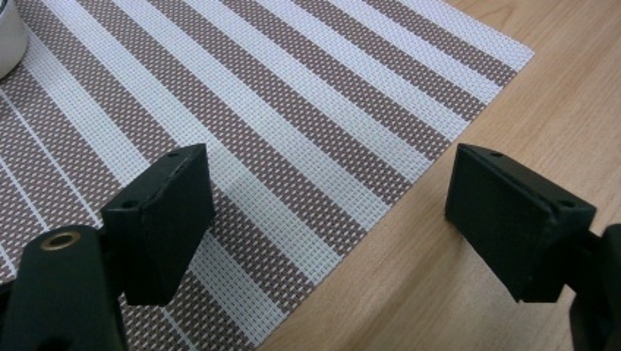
Distance of the light wooden table at (513, 110) from the lens? I need it in inches.
4.7 inches.

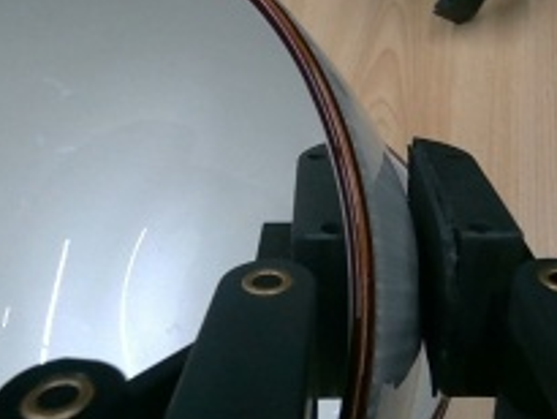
Distance of the bowl at (69, 199) from the lens? I need it in inches.
7.4 inches.

